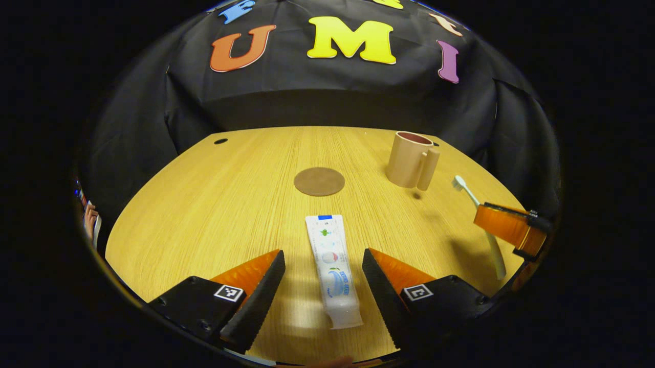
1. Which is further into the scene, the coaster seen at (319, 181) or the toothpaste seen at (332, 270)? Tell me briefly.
The coaster is the more distant one.
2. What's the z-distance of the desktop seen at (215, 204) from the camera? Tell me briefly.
Close to 237 millimetres.
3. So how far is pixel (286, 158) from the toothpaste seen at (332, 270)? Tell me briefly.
I get 312 millimetres.
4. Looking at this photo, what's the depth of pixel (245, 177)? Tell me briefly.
It's 312 millimetres away.
